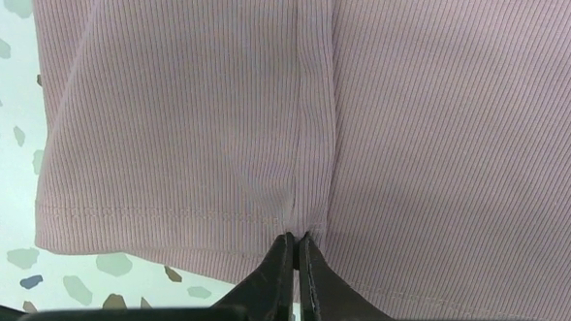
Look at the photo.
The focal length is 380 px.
[request] The pink fabric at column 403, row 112, relative to the gripper: left side or right side?
[reply] Right.
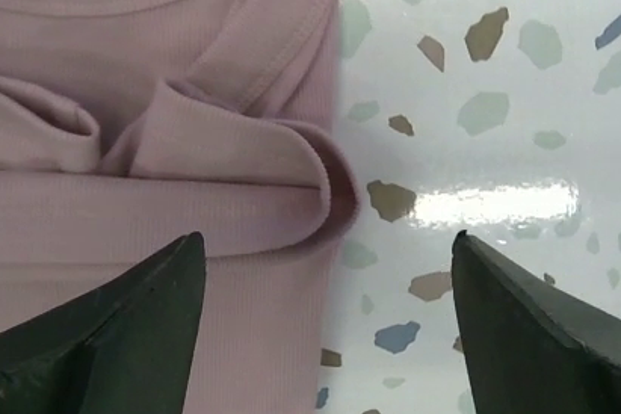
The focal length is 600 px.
[request] The pink fabric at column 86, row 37, relative to the gripper: left side or right side?
[reply] Left.
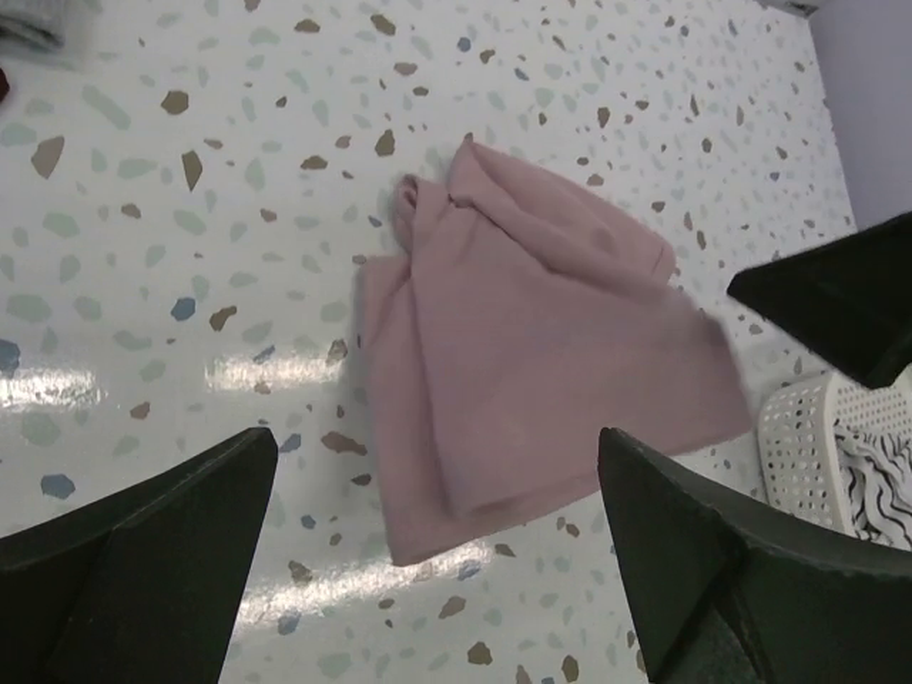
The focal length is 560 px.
[request] The pink fabric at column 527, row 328, relative to the gripper: left side or right side?
[reply] Right.
